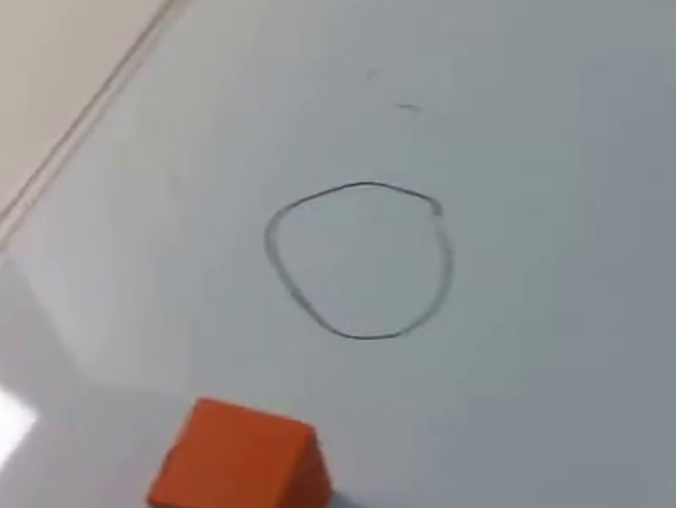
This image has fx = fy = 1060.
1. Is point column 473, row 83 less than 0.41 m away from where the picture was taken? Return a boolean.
False
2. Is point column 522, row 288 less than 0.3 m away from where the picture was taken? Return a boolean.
False
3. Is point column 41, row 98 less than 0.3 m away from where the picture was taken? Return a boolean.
False
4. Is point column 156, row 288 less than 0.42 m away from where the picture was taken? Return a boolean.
False
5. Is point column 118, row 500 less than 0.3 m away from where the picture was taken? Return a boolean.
False
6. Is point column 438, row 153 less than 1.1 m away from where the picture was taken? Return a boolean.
True
